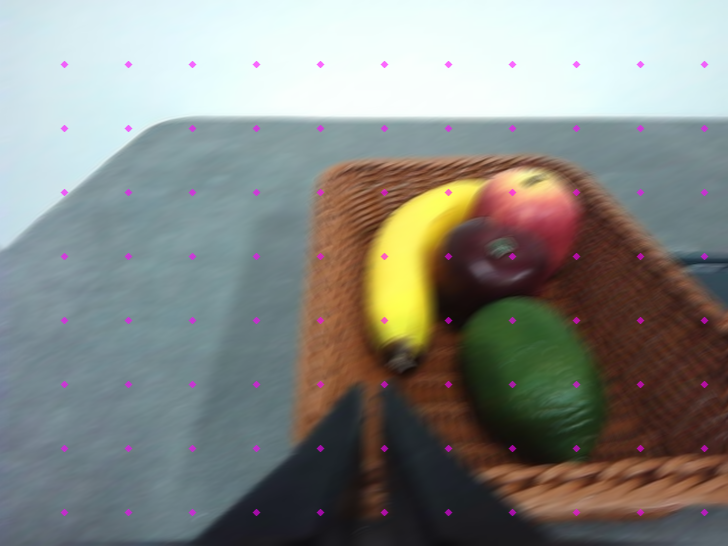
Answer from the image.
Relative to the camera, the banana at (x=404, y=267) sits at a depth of 295 mm.
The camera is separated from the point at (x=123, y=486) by 232 mm.
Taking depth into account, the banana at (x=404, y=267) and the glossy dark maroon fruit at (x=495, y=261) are 53 mm apart.
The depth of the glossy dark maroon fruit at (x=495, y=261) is 270 mm.
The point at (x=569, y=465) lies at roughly 173 mm from the camera.
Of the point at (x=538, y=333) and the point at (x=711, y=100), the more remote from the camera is the point at (x=711, y=100).
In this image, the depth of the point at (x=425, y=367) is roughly 281 mm.
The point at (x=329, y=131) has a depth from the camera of 660 mm.
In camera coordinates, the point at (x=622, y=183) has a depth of 521 mm.
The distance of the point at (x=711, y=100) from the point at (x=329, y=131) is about 521 mm.
